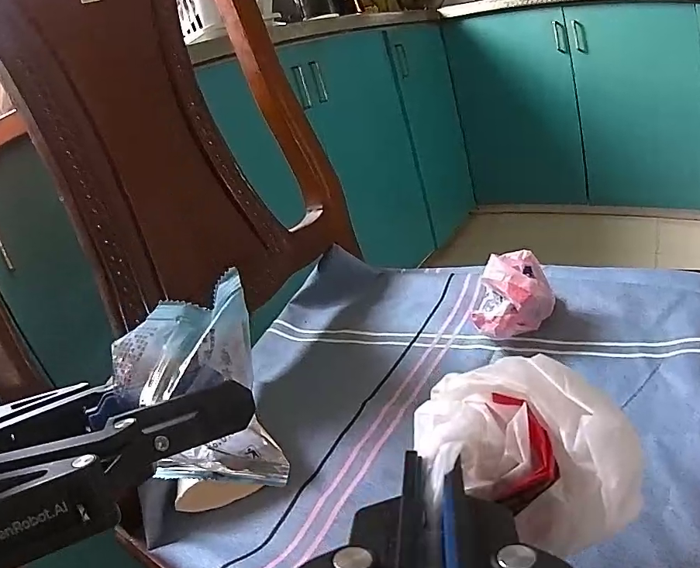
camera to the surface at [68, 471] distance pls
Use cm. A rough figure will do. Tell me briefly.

Approximately 10 centimeters.

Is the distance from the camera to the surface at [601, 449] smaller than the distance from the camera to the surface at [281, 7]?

Yes

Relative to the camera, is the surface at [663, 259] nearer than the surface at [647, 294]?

No

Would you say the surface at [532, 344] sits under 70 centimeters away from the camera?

Yes

